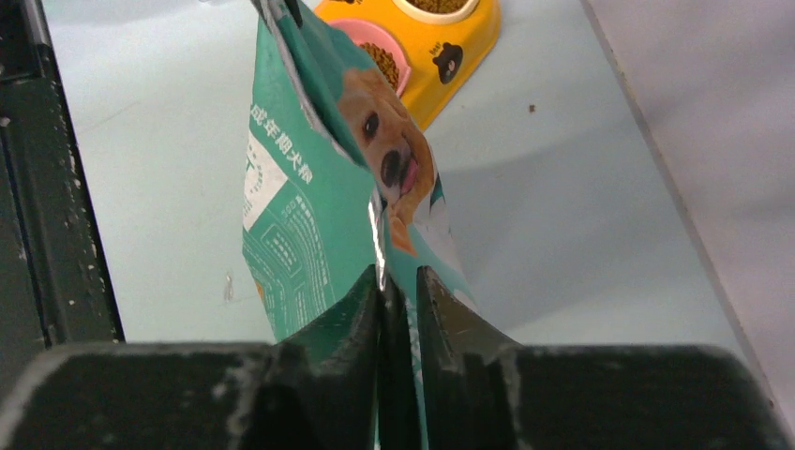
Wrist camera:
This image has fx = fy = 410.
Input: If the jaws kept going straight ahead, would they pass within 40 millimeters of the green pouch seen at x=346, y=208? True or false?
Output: true
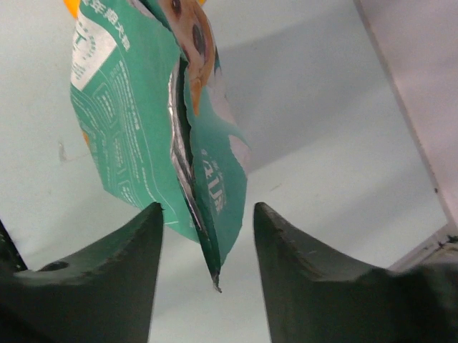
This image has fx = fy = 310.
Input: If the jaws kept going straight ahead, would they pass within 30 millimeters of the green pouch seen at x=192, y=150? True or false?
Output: true
